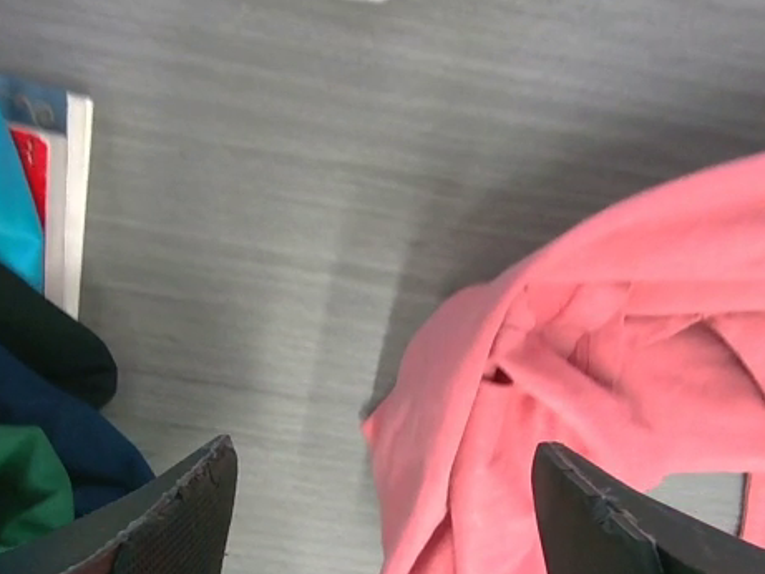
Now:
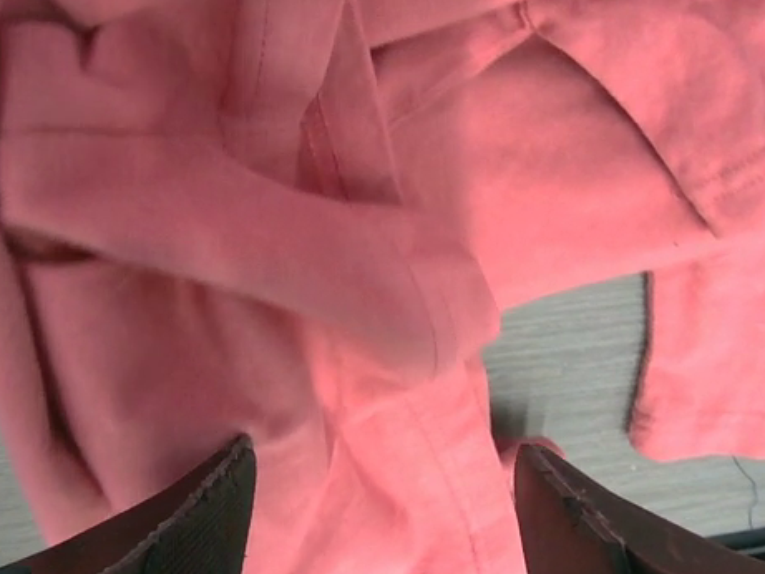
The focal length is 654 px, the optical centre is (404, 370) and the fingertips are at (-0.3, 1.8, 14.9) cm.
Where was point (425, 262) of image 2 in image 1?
[632, 426]
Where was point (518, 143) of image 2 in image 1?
[682, 375]
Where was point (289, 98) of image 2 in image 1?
[579, 328]
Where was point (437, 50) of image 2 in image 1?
[654, 321]
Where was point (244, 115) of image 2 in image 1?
[553, 330]
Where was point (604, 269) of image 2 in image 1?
[723, 463]
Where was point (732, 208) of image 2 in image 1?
out of view
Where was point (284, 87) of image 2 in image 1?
[581, 323]
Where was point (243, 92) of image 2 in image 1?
[557, 319]
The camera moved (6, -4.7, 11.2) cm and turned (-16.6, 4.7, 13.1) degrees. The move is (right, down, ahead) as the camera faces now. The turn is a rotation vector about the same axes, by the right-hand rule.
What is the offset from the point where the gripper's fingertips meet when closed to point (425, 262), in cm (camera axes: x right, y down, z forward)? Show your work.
Same point in image 1: (632, 426)
Lens distortion: small
Corrected for the turn = (632, 426) rotated by (16.6, -4.7, -13.1) degrees = (564, 189)
Parallax in x = 564 − 425 = 139 px
Pixels from centre = 564 − 404 = 160 px
Depth = (focal length × move right − pixels from centre × move ahead) / parallax = (654 × 6 − 160 × 11.2) / 139 = (3924 − 1792) / 139 = 2132 / 139 = 15.3 cm
Right of the camera = (x − centre x) × depth / focal length = (425 − 404) × 15.3 / 654 = 0.5 cm
Down from the camera = (y − centre y) × depth / focal length = (262 − 370) × 15.3 / 654 = -2.5 cm
From the fingertips = (right, down, depth) − fingertips = (0.5, -2.5, 15.3) − (-0.3, 1.8, 14.9) = (0.8, -4.3, 0.4) cm
Between the fingers? no
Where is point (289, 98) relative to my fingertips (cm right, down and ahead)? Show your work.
Same point in image 1: (579, 328)
Lens distortion: small
Corrected for the turn = (579, 328) rotated by (16.6, -4.7, -13.1) degrees = (496, 97)
Parallax in x = 496 − 289 = 207 px
Pixels from centre = 496 − 404 = 92 px
Depth = (focal length × move right − pixels from centre × move ahead) / parallax = (654 × 6 − 92 × 11.2) / 207 = (3924 − 1030.4) / 207 = 2893.6 / 207 = 14.0 cm
Right of the camera = (x − centre x) × depth / focal length = (289 − 404) × 14.0 / 654 = -2.5 cm
Down from the camera = (y − centre y) × depth / focal length = (98 − 370) × 14.0 / 654 = -5.8 cm
From the fingertips = (right, down, depth) − fingertips = (-2.5, -5.8, 14.0) − (-0.3, 1.8, 14.9) = (-2.2, -7.6, -0.9) cm
Between the fingers? no
